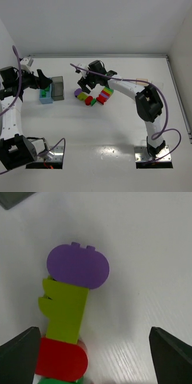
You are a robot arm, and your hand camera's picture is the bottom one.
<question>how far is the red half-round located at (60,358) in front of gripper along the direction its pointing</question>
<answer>24 mm</answer>
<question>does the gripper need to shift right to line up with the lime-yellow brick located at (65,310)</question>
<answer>No</answer>
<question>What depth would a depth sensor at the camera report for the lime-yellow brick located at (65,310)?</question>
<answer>229 mm</answer>
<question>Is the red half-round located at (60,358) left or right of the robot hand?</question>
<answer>Left</answer>
